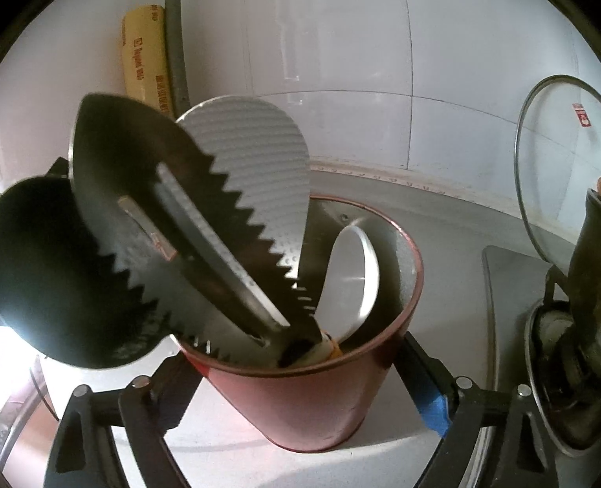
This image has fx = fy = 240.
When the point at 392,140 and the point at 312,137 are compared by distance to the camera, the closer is the point at 392,140.
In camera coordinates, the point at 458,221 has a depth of thirty-one centimetres.
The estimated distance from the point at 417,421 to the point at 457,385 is ten centimetres.
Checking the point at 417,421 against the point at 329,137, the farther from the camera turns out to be the point at 329,137.
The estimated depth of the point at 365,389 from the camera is seven centimetres.
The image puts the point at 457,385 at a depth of six centimetres.
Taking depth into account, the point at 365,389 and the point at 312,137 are forty-two centimetres apart.
